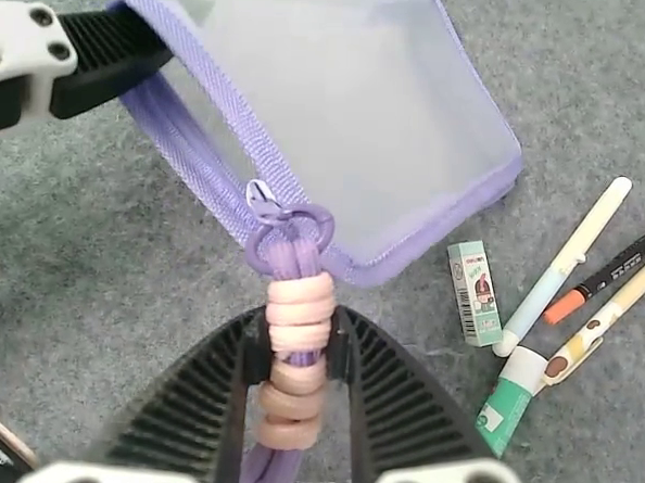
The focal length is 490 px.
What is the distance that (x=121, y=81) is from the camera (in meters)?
0.16

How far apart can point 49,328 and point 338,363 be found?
0.20 metres

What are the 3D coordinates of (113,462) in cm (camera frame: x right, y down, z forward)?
(-3.3, 3.5, 7.7)

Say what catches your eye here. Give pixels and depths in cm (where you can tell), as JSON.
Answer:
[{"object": "pouch", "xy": [338, 123]}, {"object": "small eraser", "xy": [473, 290], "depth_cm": 28.0}]

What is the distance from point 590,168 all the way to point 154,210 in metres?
0.27

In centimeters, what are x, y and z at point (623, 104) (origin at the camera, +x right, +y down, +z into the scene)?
(20.5, -9.3, 33.0)

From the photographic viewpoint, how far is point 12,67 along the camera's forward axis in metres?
0.13

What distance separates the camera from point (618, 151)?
32.2cm

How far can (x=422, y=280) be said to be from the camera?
11.44 inches

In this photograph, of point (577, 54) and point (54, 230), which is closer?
point (54, 230)

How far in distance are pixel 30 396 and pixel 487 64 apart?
0.33 metres

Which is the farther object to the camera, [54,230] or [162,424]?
[54,230]

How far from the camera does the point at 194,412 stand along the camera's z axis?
0.09m

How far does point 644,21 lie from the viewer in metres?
0.34

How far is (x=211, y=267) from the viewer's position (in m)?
0.28

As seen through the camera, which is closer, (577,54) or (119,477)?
(119,477)

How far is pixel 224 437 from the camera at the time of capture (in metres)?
0.09

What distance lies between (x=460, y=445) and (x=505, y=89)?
11.43 inches
